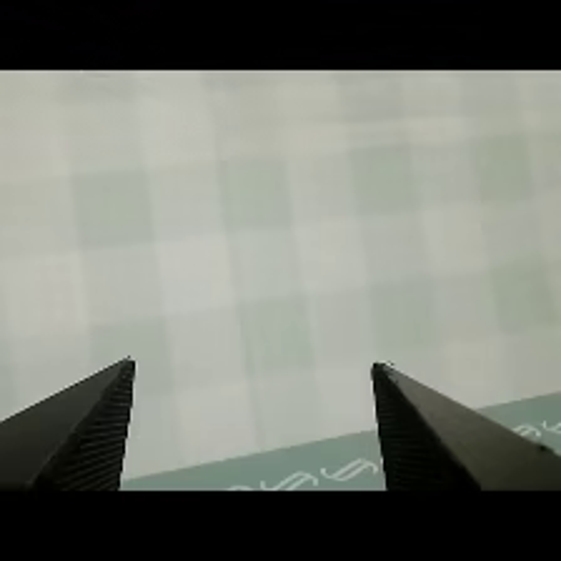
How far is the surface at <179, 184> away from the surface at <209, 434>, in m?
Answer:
Approximately 0.135 m
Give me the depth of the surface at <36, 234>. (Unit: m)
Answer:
Approximately 0.309 m
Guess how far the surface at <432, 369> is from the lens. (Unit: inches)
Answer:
Approximately 13.5 in
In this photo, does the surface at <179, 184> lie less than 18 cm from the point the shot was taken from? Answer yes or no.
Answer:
No
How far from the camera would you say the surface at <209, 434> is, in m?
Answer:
Approximately 0.316 m
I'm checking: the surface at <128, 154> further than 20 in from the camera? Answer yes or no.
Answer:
No
